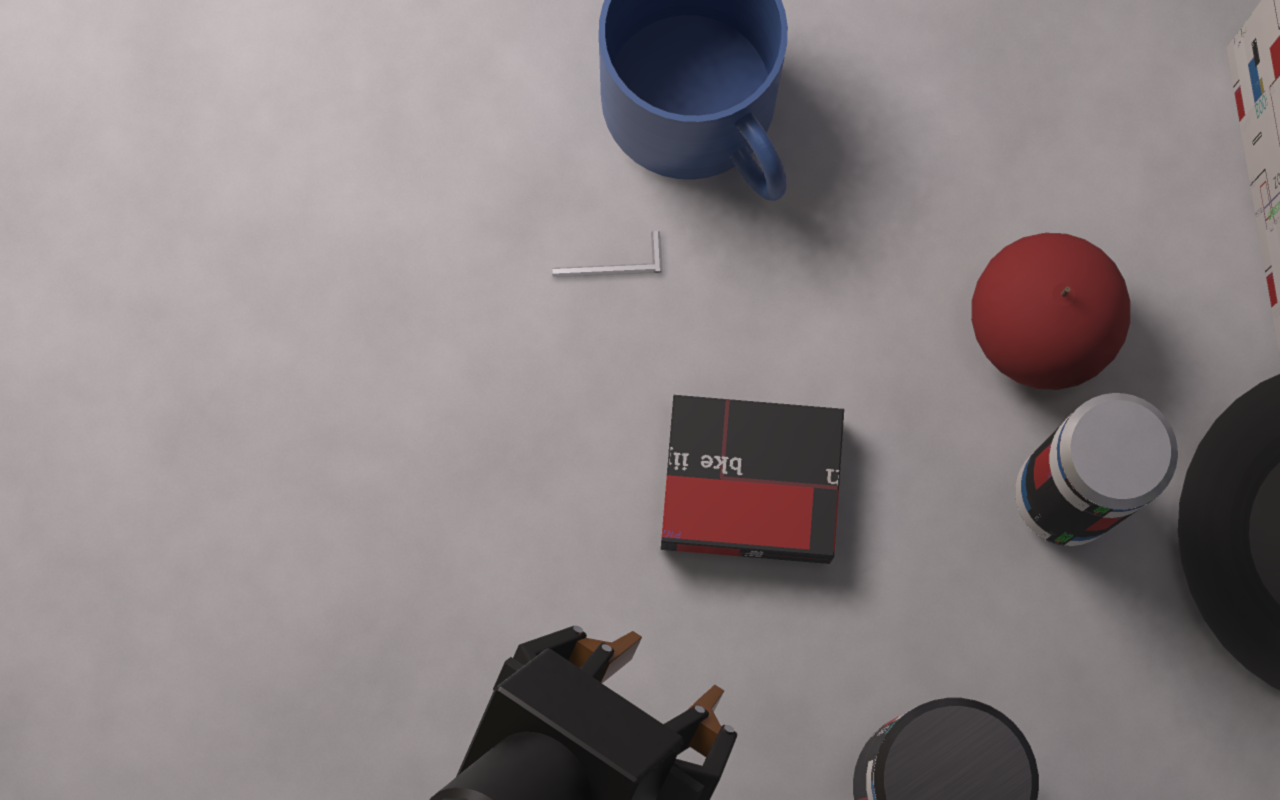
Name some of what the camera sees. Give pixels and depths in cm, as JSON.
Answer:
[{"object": "mug", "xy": [695, 80], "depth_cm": 122.5}, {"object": "can", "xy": [1096, 469], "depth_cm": 105.5}]

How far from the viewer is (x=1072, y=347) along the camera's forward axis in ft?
3.727

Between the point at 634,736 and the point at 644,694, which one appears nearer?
the point at 634,736

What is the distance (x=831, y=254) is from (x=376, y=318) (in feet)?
0.771

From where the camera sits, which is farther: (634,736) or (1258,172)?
(1258,172)

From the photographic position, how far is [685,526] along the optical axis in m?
1.155

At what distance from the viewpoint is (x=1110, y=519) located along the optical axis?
42.78 inches

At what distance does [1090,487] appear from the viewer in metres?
1.053

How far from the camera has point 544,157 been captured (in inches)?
48.05

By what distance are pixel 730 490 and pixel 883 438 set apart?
0.089 metres

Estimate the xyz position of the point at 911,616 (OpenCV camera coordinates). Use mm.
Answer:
(135, 108, 1176)

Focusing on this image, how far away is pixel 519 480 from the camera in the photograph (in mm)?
1188

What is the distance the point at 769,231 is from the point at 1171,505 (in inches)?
9.68

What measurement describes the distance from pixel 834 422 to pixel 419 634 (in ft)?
0.758

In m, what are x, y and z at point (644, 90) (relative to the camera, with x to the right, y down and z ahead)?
(0.002, -0.160, 1.223)

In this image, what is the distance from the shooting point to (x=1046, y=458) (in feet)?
3.592

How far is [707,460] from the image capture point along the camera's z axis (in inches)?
45.72
